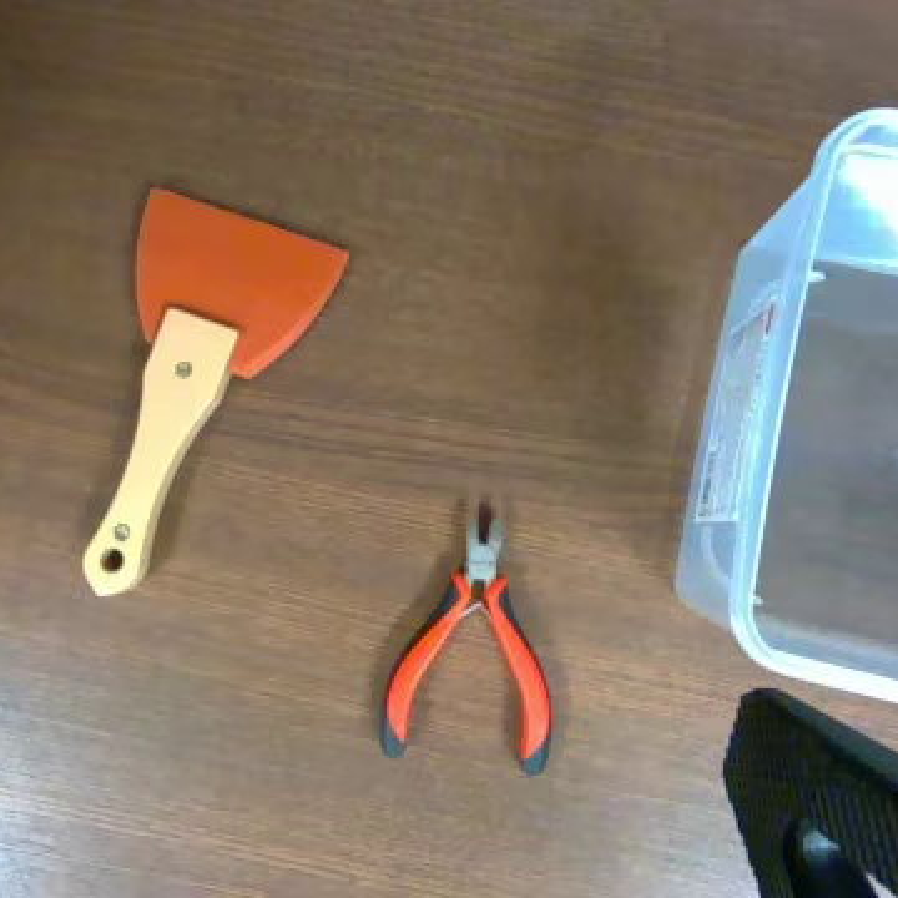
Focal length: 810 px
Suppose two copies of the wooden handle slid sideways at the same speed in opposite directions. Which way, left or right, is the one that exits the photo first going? left
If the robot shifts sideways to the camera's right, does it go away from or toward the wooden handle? away from
